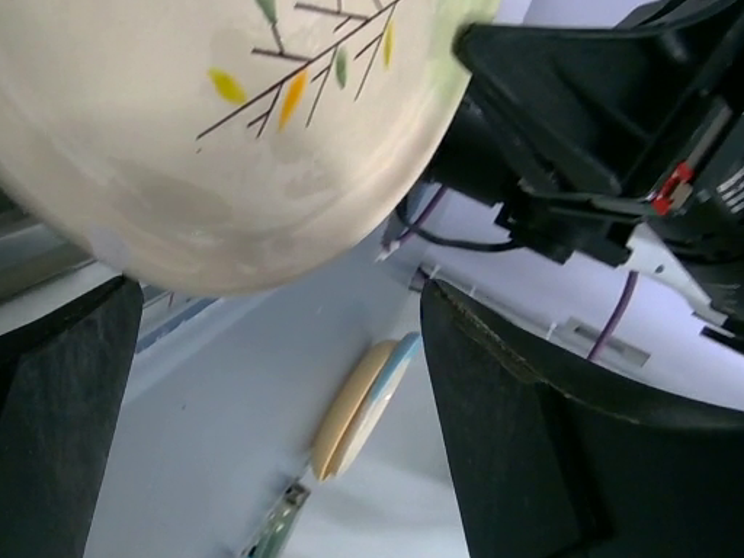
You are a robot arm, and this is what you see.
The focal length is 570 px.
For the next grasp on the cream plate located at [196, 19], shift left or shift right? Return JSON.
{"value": "left"}

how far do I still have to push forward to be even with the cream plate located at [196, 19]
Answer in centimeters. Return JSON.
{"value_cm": 2.4}

